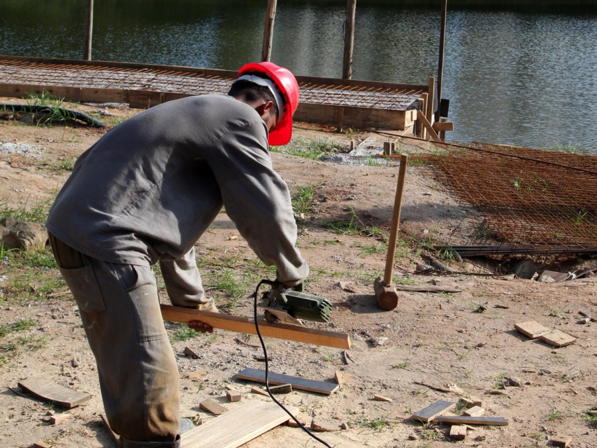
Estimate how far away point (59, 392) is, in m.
3.74
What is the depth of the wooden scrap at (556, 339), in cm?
475.8
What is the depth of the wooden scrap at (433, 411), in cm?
380.3
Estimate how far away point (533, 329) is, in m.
4.88
